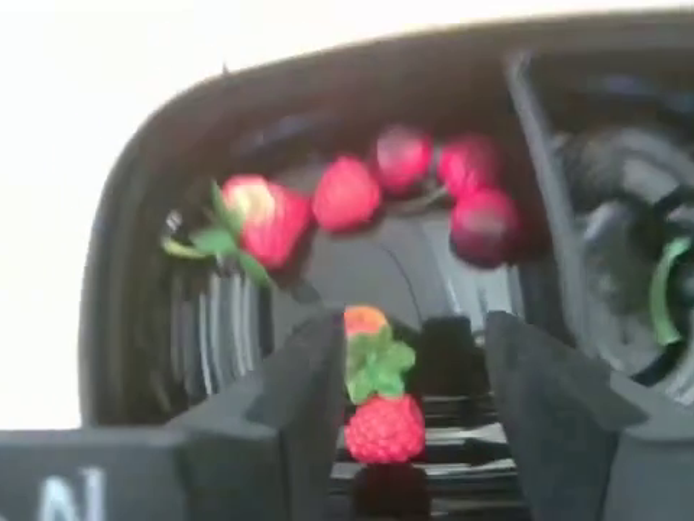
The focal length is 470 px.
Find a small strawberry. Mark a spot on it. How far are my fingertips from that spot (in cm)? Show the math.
Where the fingertips would meet: at (425, 342), depth ≈ 10.9 cm
Small strawberry: at (382, 424), depth ≈ 15.2 cm
Forward = object depth − fingertip depth = 15.2 − 10.9 = 4.3 cm
Right of the fingertips ≈ -1.0 cm
Down from the fingertips ≈ 3.4 cm
Distance = √(forward² + right² + down²) = √(4.3² + (-1.0)² + 3.4²) = 5.6 cm
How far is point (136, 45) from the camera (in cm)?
22.0
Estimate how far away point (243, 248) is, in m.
0.167
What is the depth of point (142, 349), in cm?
16.2
